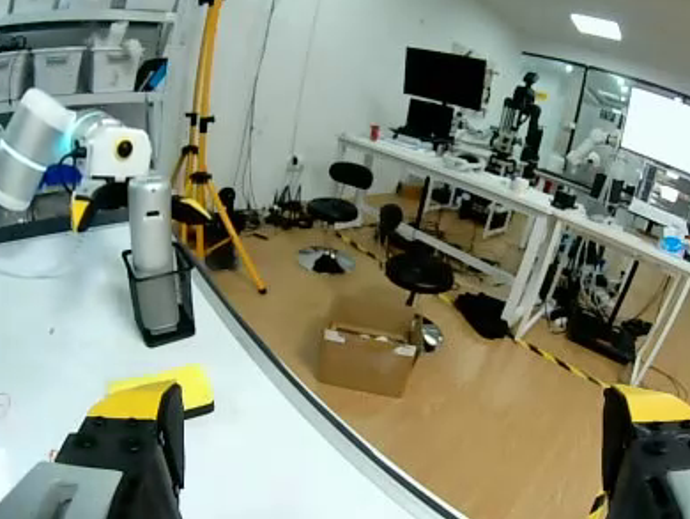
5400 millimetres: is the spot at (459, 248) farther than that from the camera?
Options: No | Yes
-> No
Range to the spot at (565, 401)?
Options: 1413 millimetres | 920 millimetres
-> 1413 millimetres
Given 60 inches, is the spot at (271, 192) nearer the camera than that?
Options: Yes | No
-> No
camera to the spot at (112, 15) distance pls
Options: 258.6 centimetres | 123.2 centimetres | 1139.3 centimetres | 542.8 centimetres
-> 123.2 centimetres
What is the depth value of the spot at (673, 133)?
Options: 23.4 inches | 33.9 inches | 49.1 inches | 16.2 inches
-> 49.1 inches
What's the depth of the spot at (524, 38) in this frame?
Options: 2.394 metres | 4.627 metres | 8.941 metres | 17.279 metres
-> 4.627 metres
